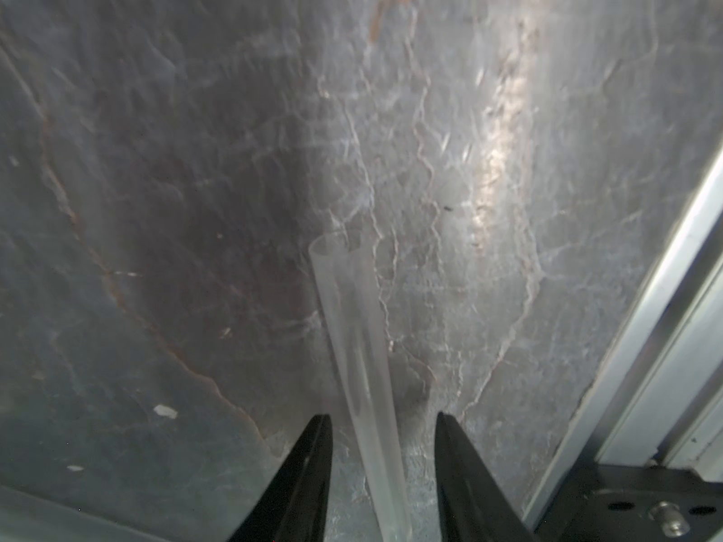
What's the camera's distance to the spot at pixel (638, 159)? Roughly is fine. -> 7 centimeters
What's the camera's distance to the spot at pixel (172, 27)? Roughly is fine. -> 6 centimeters
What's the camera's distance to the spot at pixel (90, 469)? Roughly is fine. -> 14 centimeters
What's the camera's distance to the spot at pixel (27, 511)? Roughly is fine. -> 15 centimeters
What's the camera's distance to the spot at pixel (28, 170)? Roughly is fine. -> 8 centimeters
